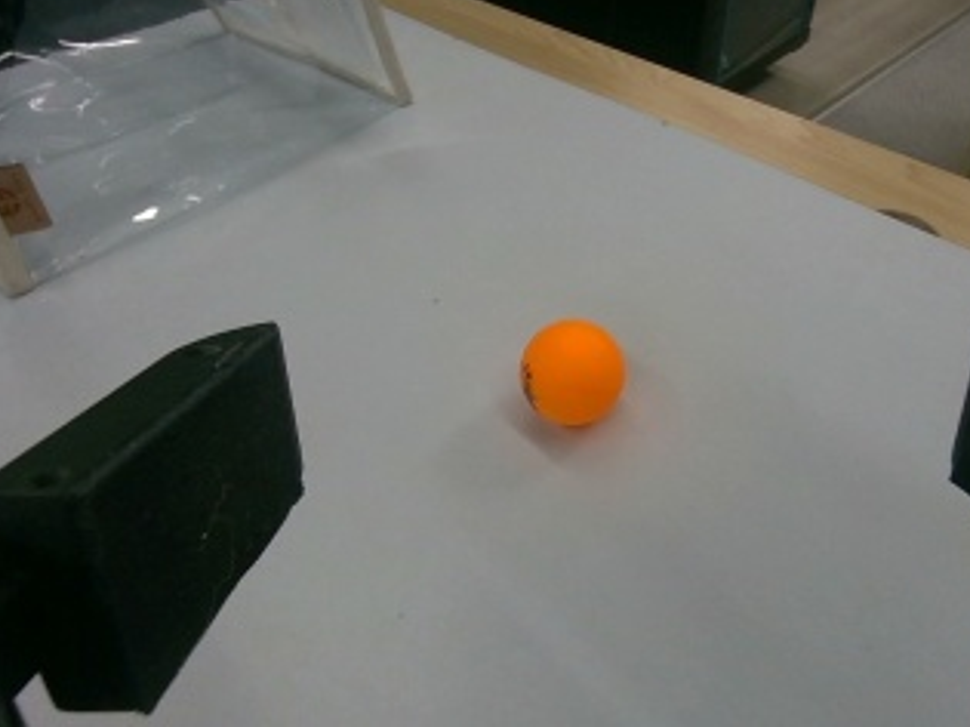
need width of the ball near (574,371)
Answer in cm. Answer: 3.8cm
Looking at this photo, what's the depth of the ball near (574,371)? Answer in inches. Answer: 9.5in
